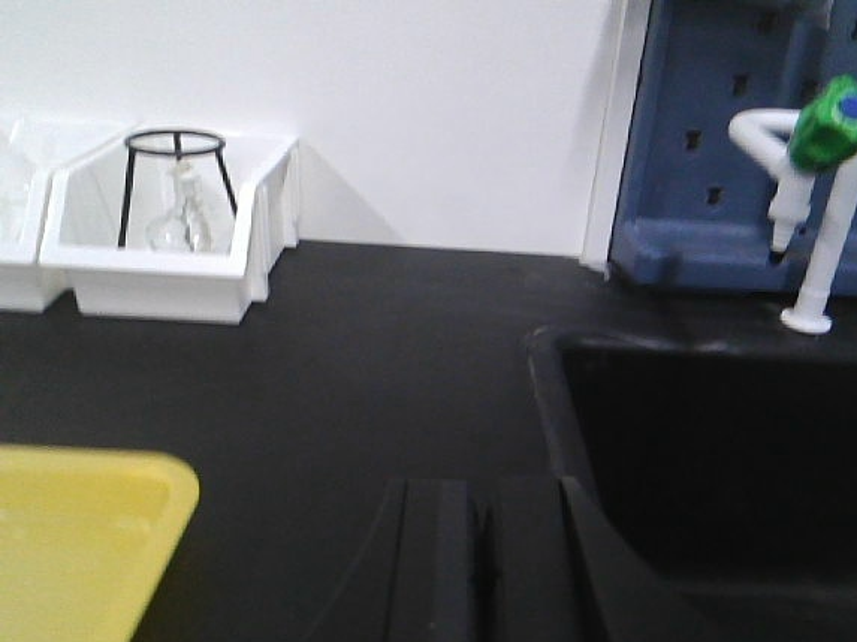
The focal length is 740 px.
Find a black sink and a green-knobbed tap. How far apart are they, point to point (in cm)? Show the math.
Black sink: at (748, 448), depth ≈ 68.8 cm
Green-knobbed tap: at (824, 163), depth ≈ 45.2 cm
Offset in the image plane ≈ 21.3 cm
Depth offset = 68.8 - 45.2 = 23.6 cm
Distance = √(offset in the image plane² + depth offset²) = √(21.3² + 23.6²) = 31.8 cm
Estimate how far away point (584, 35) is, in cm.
72.9
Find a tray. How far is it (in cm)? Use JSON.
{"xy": [75, 554], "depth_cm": 38.9}
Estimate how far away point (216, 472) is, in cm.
45.5
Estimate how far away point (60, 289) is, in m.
0.637
